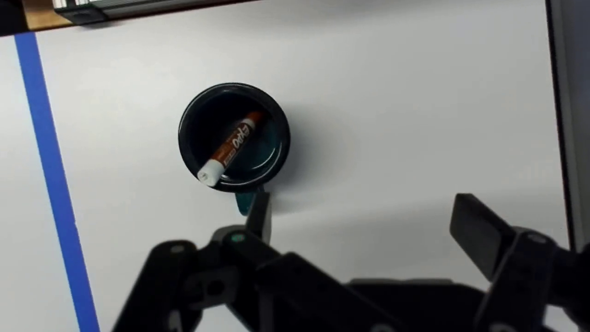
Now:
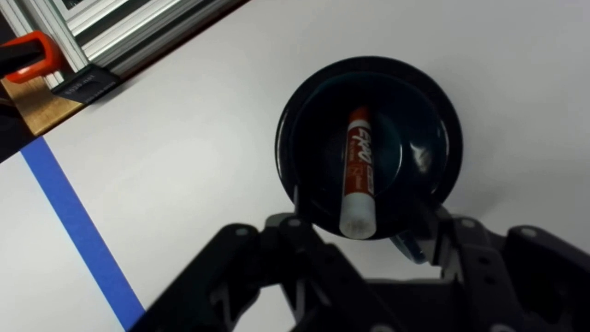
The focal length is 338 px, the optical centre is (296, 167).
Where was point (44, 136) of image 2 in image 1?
[36, 33]
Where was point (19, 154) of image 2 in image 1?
[12, 37]
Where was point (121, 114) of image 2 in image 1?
[100, 43]
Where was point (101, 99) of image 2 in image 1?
[88, 25]
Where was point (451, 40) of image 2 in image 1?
[340, 92]
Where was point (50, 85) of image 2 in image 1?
[55, 5]
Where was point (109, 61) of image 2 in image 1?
[105, 5]
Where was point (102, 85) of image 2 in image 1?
[92, 18]
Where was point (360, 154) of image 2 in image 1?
[234, 140]
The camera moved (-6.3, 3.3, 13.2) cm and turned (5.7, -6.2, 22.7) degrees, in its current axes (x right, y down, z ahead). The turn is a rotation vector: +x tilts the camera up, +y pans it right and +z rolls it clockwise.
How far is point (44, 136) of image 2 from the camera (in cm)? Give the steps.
Same point in image 1: (36, 33)
Lens distortion: small
Corrected for the turn = (36, 33) rotated by (-5.7, 6.2, -22.7) degrees = (72, 171)
Shift in y = 171 - 136 = 35 px
Pixels from centre = 171 - 167 = 4 px
Depth = (focal length × move down - pixels from centre × move ahead) / shift = (338 × 3.3 - 4 × 13.2) / 35 = (1115.4 - 52.8) / 35 = 1062.6 / 35 = 30.4 cm
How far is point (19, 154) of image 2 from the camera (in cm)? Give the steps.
Same point in image 1: (12, 37)
Lens distortion: small
Corrected for the turn = (12, 37) rotated by (-5.7, 6.2, -22.7) degrees = (54, 182)
Shift in x = 54 - 19 = 35 px
Pixels from centre = 54 - 296 = -242 px
Depth = (focal length × move right - pixels from centre × move ahead) / shift = (338 × (-6.3) - (-242) × 13.2) / 35 = (-2129.4 - (-3194.4)) / 35 = 1065 / 35 = 30.4 cm
